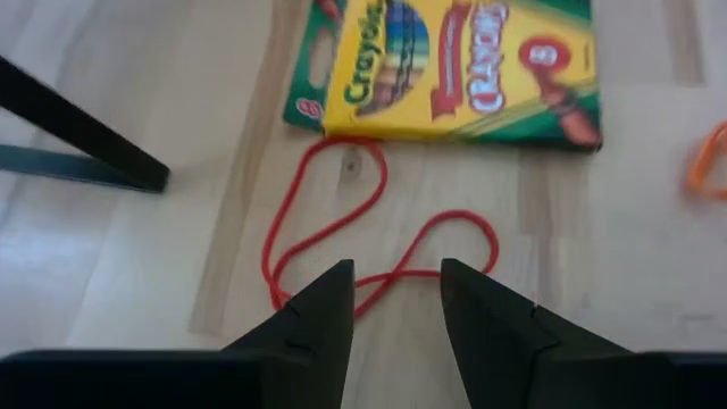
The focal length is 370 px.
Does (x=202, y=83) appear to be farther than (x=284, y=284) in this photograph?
Yes

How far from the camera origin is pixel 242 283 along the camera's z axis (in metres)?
0.13

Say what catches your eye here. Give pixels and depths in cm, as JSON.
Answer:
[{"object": "crayon box", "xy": [456, 68], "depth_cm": 13.7}]

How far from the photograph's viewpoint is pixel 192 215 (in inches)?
5.55

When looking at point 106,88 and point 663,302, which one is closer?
point 663,302

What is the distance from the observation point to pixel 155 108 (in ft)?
0.53

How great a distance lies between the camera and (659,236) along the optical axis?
4.68 inches

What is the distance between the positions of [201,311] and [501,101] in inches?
5.08

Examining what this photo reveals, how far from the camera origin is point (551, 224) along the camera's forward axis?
0.408 feet

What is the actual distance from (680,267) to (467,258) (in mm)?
66

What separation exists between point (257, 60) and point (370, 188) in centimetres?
8.2

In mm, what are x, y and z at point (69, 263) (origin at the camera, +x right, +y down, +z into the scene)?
(-114, 21, 140)

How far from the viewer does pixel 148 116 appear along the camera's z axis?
0.524 feet

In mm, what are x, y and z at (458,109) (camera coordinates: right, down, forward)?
(33, -35, 131)

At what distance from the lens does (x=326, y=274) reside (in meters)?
0.09

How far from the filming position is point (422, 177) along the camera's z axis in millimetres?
135

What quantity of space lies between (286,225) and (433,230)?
0.05 meters

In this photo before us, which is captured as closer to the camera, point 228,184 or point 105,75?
point 228,184
